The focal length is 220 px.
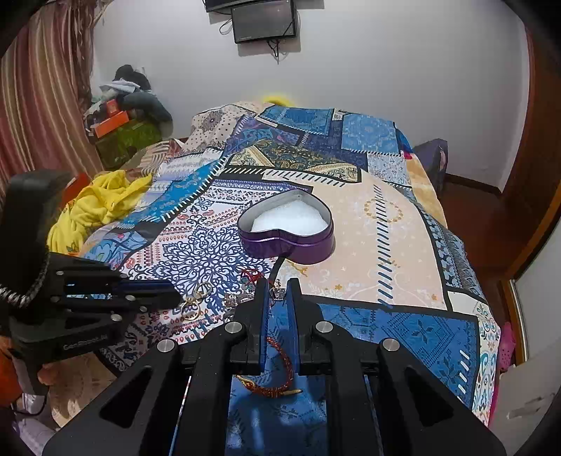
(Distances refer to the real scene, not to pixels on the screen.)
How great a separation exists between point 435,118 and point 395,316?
158.5cm

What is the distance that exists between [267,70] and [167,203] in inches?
51.46

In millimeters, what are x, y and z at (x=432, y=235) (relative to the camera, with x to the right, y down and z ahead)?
(191, 4, 209)

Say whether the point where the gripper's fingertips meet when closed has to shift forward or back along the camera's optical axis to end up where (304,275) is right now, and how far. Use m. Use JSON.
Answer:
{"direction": "forward", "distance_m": 0.066}

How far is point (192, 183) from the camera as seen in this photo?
356mm

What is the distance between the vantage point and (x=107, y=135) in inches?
44.76

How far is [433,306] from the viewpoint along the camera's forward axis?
0.459 ft

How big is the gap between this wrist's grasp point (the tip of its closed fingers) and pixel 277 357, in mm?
56

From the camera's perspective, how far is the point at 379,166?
21.12 inches

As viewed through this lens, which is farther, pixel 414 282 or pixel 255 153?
pixel 255 153

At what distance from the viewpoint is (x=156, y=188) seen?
56.0cm

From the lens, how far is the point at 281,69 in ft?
3.65

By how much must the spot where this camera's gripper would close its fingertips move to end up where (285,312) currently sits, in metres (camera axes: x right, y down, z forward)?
(0.009, 0.029, 0.040)

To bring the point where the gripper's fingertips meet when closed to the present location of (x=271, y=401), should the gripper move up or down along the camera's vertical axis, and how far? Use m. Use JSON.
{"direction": "down", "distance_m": 0.076}

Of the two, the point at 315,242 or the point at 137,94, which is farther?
the point at 137,94

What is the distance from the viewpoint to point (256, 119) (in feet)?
2.15

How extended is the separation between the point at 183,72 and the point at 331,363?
1823 mm

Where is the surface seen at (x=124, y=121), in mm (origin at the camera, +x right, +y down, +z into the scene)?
(-1071, -795, 1137)

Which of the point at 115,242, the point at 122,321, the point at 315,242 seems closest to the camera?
the point at 122,321

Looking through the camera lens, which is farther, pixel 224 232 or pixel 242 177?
pixel 242 177

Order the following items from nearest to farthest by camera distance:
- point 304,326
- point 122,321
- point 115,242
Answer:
point 304,326, point 122,321, point 115,242

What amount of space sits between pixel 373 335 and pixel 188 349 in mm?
128

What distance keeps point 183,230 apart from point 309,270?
17.4 centimetres

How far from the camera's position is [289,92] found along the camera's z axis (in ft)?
3.99

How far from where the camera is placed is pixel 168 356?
58 millimetres

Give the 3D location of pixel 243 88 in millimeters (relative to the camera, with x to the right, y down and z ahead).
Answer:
(-207, -991, 1250)

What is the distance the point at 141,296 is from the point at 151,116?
178.9 cm
